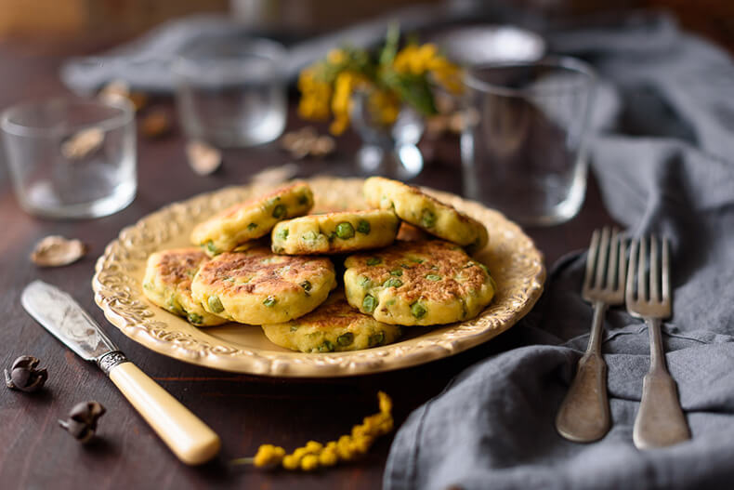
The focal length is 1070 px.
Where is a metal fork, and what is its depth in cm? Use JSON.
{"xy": [593, 366], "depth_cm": 55.0}
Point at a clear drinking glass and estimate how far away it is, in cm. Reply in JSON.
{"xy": [528, 138], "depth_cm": 76.1}
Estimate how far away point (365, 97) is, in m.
0.813
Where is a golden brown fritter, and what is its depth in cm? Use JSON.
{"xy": [262, 284], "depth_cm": 55.3}
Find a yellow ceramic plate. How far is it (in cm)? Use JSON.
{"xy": [252, 341], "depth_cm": 56.6}
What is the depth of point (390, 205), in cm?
59.4
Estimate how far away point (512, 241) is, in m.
0.646
